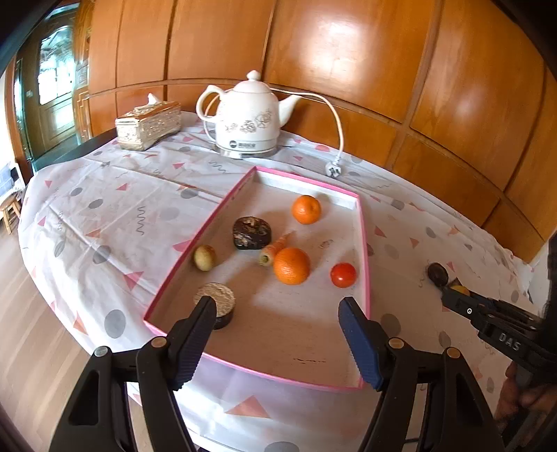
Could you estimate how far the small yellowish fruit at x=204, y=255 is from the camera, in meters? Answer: 0.206 meters
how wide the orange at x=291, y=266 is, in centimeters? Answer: 3.6 centimeters
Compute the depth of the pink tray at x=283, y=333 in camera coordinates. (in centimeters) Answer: 18.4 centimeters
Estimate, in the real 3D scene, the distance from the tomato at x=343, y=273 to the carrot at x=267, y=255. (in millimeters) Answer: 83 millimeters
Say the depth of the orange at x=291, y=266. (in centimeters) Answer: 20.3 centimeters
